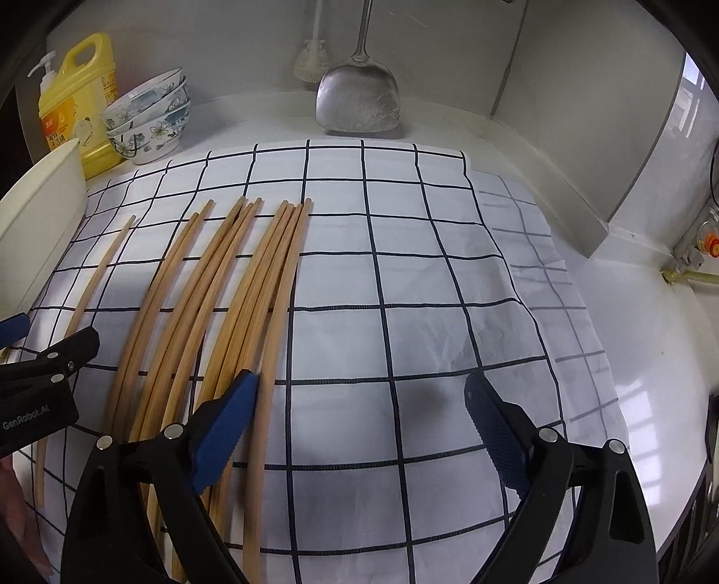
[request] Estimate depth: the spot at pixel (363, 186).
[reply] 20 cm
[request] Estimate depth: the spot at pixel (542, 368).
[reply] 13 cm
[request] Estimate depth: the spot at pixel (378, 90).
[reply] 23 cm
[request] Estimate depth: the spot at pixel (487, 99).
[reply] 31 cm
